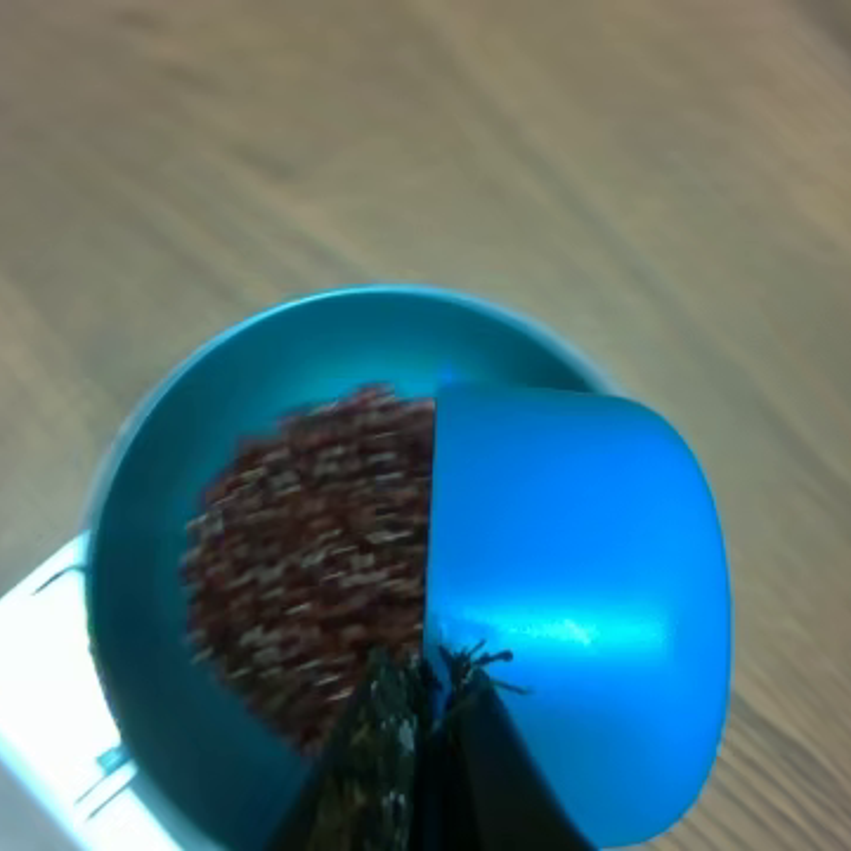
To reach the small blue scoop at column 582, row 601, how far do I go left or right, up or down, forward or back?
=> 2.0 centimeters to the right, 0.3 centimeters up, 1.7 centimeters forward
